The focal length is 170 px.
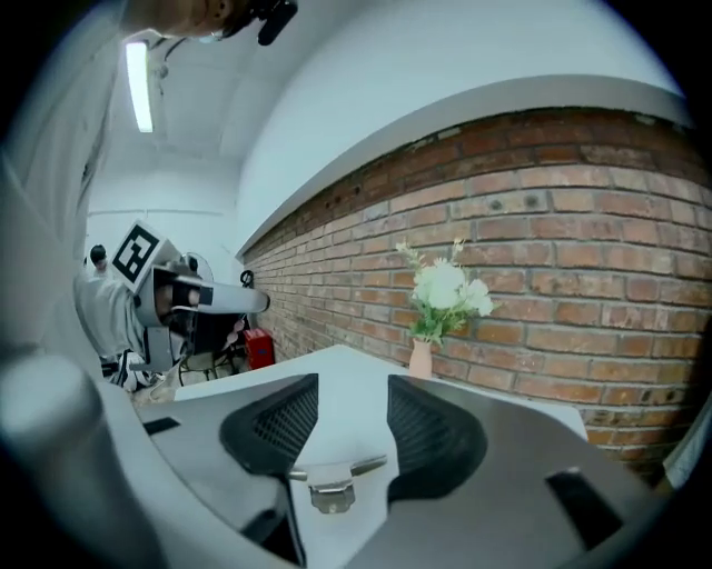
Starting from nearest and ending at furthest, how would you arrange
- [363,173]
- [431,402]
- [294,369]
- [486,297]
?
[431,402]
[486,297]
[294,369]
[363,173]

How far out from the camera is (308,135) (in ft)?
1.918

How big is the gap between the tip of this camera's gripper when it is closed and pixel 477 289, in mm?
304

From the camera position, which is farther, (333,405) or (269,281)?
(269,281)

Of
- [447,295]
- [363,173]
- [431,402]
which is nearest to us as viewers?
[431,402]

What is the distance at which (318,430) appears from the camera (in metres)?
0.257

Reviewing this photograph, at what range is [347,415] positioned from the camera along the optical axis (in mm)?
303

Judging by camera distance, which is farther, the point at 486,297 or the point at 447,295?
the point at 486,297

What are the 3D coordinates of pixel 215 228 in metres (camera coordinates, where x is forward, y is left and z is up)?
(1.969, 2.083, 0.878)

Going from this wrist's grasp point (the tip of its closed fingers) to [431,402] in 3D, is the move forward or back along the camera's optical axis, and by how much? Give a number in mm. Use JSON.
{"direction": "back", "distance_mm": 37}

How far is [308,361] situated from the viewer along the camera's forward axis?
1.744 feet

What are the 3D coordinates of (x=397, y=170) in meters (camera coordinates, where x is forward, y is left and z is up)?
(0.468, -0.131, 0.377)

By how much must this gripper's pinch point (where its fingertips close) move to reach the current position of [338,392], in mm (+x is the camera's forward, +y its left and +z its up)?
(271, 38, -208)

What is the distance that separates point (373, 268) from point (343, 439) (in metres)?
0.474

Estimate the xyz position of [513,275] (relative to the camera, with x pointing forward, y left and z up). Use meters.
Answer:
(0.287, -0.339, 0.028)

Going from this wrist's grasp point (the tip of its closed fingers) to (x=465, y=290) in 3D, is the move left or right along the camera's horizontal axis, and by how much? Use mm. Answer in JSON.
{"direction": "right", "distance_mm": 174}

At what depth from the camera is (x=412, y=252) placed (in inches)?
12.42

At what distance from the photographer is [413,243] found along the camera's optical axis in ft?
1.497

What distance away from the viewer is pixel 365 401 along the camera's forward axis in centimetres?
34.3

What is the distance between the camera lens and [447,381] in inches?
15.39

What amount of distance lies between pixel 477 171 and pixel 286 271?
3.595 feet

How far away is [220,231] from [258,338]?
1.872 metres

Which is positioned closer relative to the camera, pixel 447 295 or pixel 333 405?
pixel 447 295

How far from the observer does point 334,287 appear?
2.337 feet

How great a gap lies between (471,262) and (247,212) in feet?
6.136

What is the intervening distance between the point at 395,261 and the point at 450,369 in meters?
0.343

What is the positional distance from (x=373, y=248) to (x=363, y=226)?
9.8 centimetres
